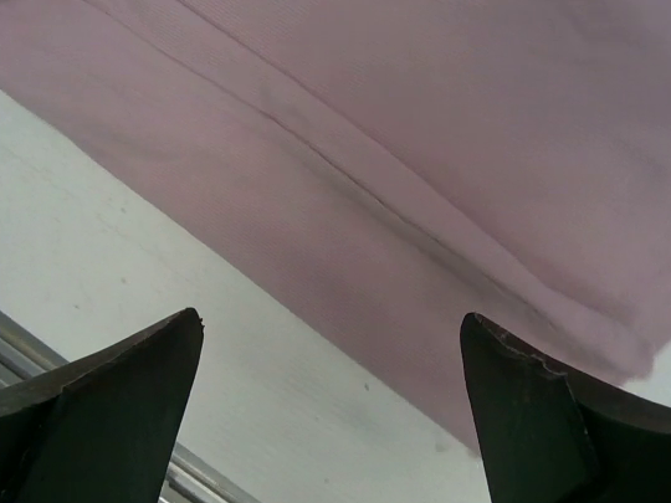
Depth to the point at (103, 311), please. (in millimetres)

about 274 millimetres

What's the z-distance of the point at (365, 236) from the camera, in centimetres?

about 22 centimetres

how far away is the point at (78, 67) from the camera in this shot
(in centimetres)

about 24 centimetres

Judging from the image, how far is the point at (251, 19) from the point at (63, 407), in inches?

about 7 inches

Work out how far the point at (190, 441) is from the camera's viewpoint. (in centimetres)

about 28 centimetres

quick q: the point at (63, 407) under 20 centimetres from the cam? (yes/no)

yes

